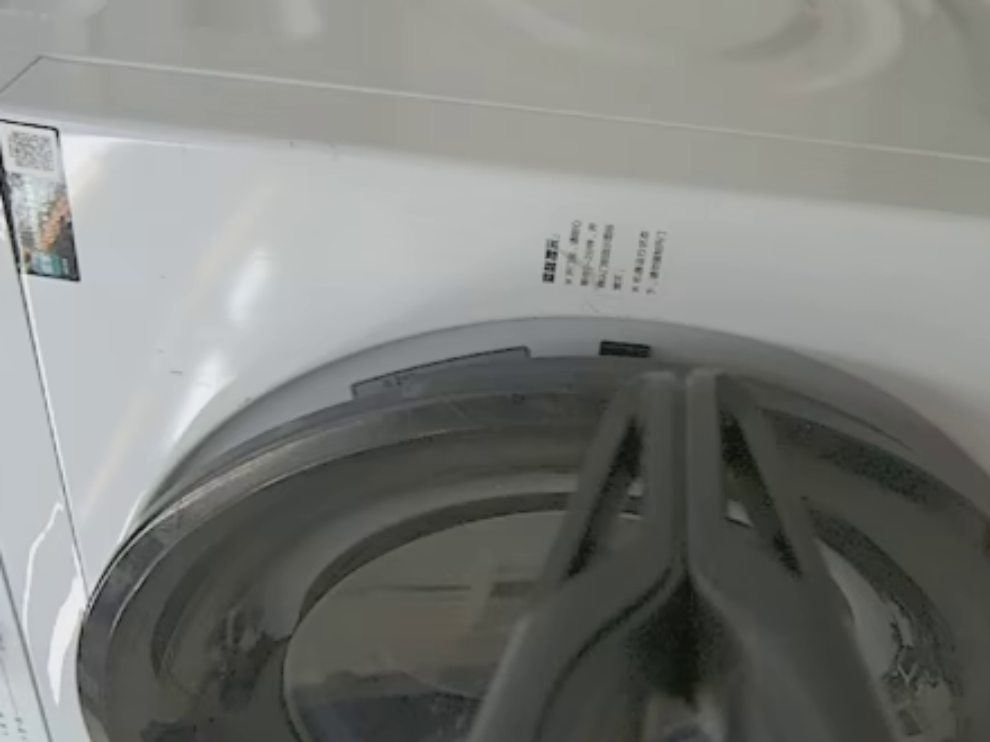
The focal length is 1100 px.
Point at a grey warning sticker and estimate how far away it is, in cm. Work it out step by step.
Pixel: (34, 187)
Opposite edges: (24, 124), (50, 277)
Apparent size = √((50 − 24)² + (277 − 124)²) = 155 px
True size ≈ 6.4 cm
Depth = focal length × true size / apparent size = 1100 × 6.4 / 155 = 45.4 cm
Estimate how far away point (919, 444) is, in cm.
47.1
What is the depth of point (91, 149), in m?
0.422
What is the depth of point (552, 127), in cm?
46.4
